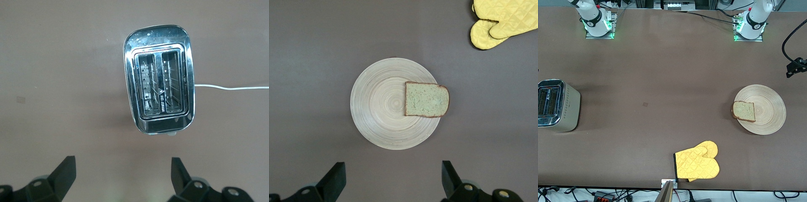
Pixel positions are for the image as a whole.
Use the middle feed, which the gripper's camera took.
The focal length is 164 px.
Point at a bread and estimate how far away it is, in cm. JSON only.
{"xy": [426, 100], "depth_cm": 52.1}
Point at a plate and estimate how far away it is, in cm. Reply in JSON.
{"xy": [382, 105], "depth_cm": 56.1}
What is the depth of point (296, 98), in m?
0.560
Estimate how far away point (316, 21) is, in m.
0.534
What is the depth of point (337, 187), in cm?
13.3
